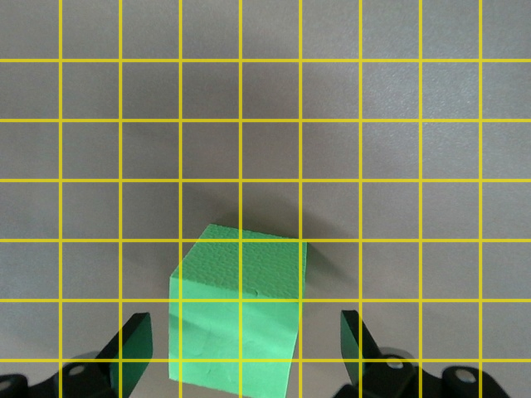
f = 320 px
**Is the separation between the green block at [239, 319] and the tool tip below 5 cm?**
Yes

